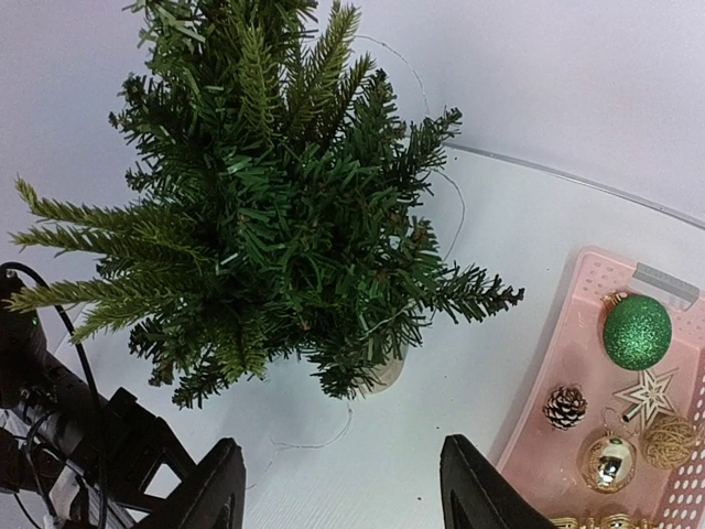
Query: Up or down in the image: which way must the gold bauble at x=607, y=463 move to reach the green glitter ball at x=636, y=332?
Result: up
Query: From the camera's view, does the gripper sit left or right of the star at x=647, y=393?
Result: left
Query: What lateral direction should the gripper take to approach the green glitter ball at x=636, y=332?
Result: right
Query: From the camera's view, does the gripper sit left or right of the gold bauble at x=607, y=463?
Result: left
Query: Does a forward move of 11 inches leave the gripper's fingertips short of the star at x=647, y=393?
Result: no
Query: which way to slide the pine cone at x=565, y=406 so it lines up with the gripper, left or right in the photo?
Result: left
